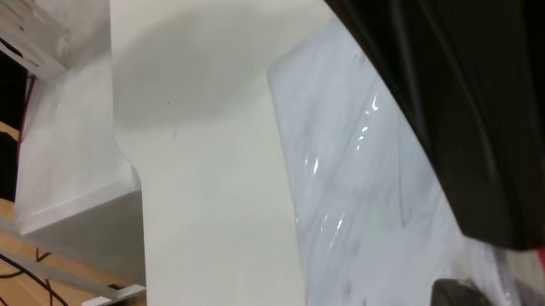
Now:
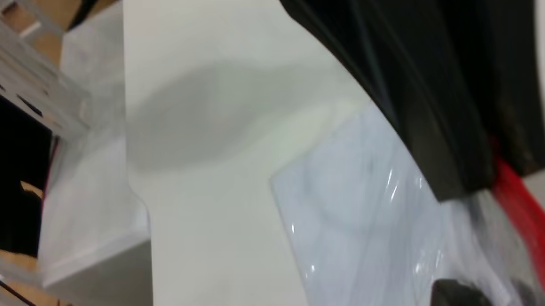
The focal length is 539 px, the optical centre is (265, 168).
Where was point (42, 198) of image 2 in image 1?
[18, 141]
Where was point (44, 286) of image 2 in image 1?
[22, 234]
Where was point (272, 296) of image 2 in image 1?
[280, 284]
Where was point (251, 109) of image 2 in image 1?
[257, 67]
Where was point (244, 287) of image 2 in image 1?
[248, 272]
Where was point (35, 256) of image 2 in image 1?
[12, 202]
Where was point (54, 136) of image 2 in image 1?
[30, 75]
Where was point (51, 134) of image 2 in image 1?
[27, 73]
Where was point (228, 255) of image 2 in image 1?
[230, 235]
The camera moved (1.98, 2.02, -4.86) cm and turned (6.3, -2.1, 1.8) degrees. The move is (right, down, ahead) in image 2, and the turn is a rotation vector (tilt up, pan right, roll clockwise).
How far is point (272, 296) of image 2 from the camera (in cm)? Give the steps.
Match in image 1: (280, 284)
Lens distortion: small
With the camera's turn undone = (280, 284) rotated by (-6.3, 2.1, -1.8) degrees = (305, 347)
Disparity in y = 347 - 296 = 51 px
Pixels from centre = 347 - 168 = 179 px
Depth = (focal length · move down - pixels from centre · move ahead) / disparity = (539 · 2.02 - 179 · (-4.86)) / 51 = (1088.78 - (-869.94)) / 51 = 1958.72 / 51 = 38.4 cm
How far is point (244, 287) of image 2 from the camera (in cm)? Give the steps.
Match in image 1: (248, 272)
Lens distortion: small
With the camera's turn undone = (248, 272) rotated by (-6.3, 2.1, -1.8) degrees = (272, 335)
Disparity in y = 335 - 287 = 48 px
Pixels from centre = 335 - 168 = 167 px
Depth = (focal length · move down - pixels from centre · move ahead) / disparity = (539 · 2.02 - 167 · (-4.86)) / 48 = (1088.78 - (-811.62)) / 48 = 1900.4 / 48 = 39.6 cm
